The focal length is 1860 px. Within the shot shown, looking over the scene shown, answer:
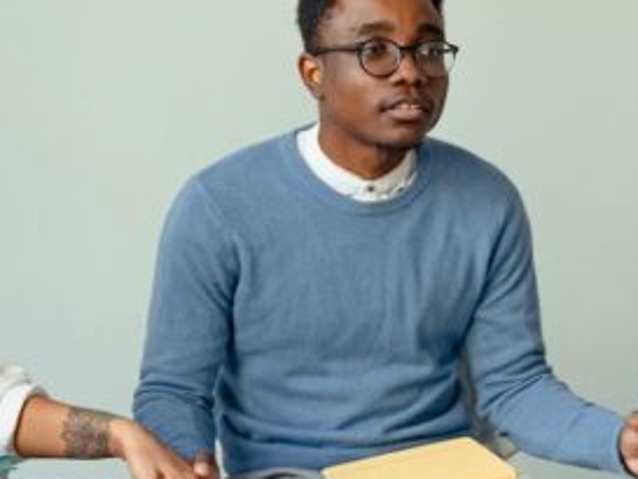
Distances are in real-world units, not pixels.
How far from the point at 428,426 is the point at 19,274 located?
1023 mm

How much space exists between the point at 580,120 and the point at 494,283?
1033mm

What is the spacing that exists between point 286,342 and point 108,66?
0.93 metres

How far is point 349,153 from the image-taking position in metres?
2.73

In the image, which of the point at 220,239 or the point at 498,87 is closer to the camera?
the point at 220,239

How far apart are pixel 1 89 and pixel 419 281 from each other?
1025mm

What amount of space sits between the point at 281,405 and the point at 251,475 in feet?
0.39

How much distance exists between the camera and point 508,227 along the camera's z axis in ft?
9.09

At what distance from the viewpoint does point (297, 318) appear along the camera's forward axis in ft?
8.79

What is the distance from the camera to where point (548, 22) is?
3666 millimetres

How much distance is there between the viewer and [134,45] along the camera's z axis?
11.3 ft

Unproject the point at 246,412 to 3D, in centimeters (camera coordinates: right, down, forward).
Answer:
(-10, 25, 271)

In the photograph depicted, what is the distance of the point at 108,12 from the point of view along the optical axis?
341cm

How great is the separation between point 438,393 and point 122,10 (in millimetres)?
1086

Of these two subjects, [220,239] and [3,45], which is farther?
[3,45]

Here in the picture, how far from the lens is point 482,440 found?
109 inches

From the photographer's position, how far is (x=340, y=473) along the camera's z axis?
2.48 metres

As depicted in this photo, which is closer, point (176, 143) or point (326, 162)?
point (326, 162)

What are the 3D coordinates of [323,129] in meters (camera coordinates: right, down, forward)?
(0.01, -0.16, 2.76)

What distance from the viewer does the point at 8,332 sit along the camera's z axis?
3.44 metres

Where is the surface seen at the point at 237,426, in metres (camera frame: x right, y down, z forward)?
(-0.12, 0.27, 2.72)
